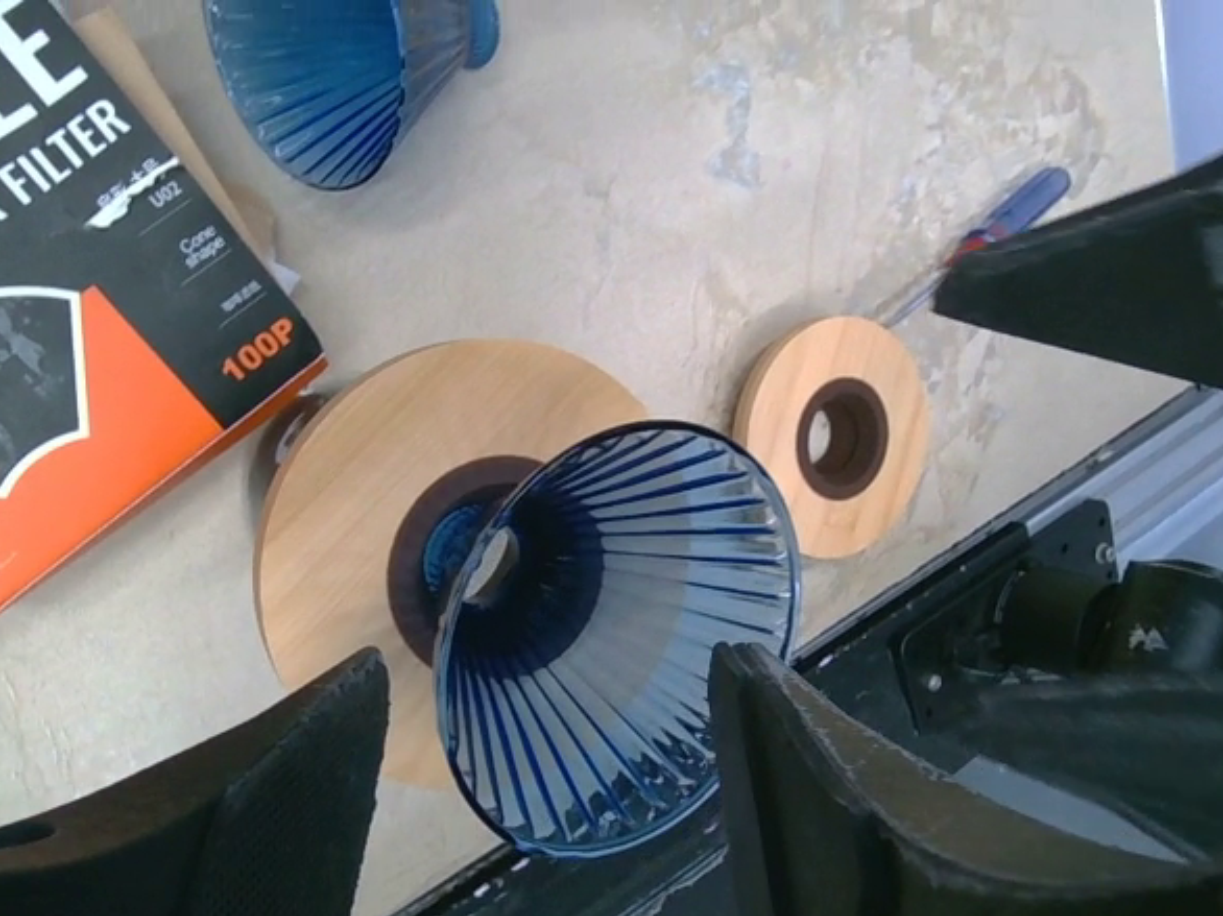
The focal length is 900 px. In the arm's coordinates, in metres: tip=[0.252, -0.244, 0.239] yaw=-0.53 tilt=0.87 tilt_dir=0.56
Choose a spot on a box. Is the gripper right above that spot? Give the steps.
Box: pixel (11, 328)
Where the gripper would land: (413, 575)
Error right in the picture: about -0.088 m
Error up in the picture: about 0.062 m
Picture right, in the arm's axes = (cos(yaw), sin(yaw)) = (cos(-0.53), sin(-0.53)) = (0.863, -0.506)
Picture up, in the arm's axes = (-sin(yaw), cos(yaw)) = (0.506, 0.863)
Move = error right * picture right + error up * picture up = -0.088 * (0.863, -0.506) + 0.062 * (0.506, 0.863) = (-0.045, 0.098) m
New position = tip + move = (0.252, -0.244) + (-0.045, 0.098) = (0.207, -0.146) m
Distance to move = sqrt((-0.045)^2 + 0.098^2) = 0.108 m
Lined up (within 0.02 m)? 0.108 >= 0.02, so no
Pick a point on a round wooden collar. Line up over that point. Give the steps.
Round wooden collar: pixel (835, 374)
Where the gripper would land: (413, 575)
Error right in the picture: about 0.246 m
Error up in the picture: about 0.062 m
Picture right, in the arm's axes = (cos(yaw), sin(yaw)) = (cos(-0.53), sin(-0.53)) = (0.863, -0.506)
Picture up, in the arm's axes = (-sin(yaw), cos(yaw)) = (0.506, 0.863)
Move = error right * picture right + error up * picture up = 0.246 * (0.863, -0.506) + 0.062 * (0.506, 0.863) = (0.244, -0.071) m
New position = tip + move = (0.252, -0.244) + (0.244, -0.071) = (0.496, -0.315) m
Distance to move = sqrt(0.244^2 + (-0.071)^2) = 0.254 m
Lined up to begin with (within 0.02 m)? 0.254 >= 0.02, so no
